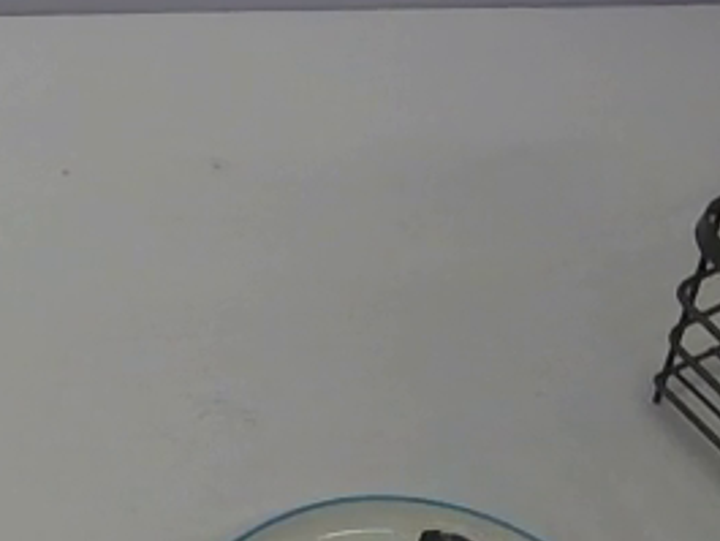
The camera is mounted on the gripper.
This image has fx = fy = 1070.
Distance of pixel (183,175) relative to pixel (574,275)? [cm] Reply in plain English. Looks like 20.9 centimeters.
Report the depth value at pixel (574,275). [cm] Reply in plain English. Somewhere near 58.0 centimeters.
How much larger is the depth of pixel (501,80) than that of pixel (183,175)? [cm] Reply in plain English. That's about 12.3 centimeters.
